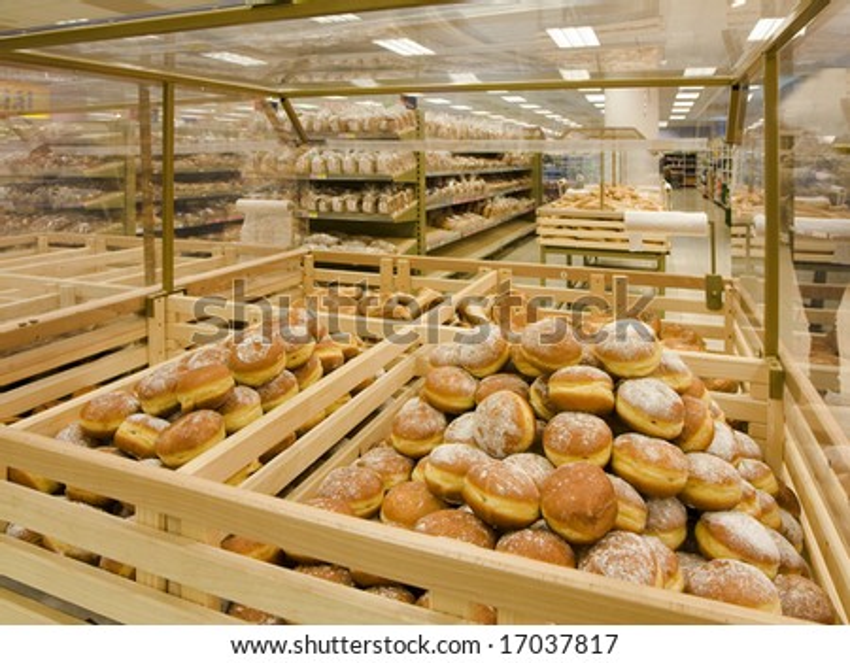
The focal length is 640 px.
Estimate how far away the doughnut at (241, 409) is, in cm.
128.0
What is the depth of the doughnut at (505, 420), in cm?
116.7
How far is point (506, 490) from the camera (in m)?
1.00
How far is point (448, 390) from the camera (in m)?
1.35
